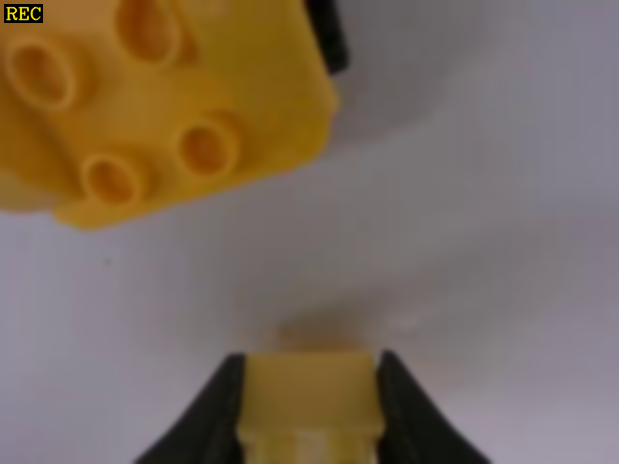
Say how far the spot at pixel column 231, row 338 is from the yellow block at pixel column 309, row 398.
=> 4 centimetres.
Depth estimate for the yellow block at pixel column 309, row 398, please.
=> 8 centimetres.
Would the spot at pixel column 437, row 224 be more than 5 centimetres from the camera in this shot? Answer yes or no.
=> Yes.
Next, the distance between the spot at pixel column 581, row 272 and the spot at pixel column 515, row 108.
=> 4 centimetres.
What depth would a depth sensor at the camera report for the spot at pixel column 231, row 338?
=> 11 centimetres.
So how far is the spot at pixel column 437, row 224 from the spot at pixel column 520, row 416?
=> 8 centimetres.
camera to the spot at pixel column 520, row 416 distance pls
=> 12 centimetres.
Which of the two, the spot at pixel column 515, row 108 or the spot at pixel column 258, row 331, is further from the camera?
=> The spot at pixel column 258, row 331.
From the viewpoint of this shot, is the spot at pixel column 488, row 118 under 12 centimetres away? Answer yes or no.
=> Yes.
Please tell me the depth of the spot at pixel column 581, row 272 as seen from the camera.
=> 9 centimetres.
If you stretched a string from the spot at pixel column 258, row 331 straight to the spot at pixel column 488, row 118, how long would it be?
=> 8 centimetres.
